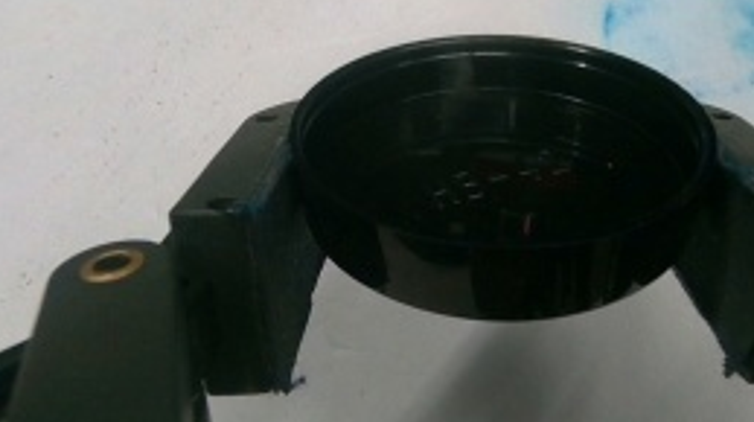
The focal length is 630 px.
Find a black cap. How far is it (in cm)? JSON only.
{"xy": [502, 181], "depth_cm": 10.2}
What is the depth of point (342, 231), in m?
0.08
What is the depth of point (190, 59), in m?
0.18
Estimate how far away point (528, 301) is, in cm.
7.6
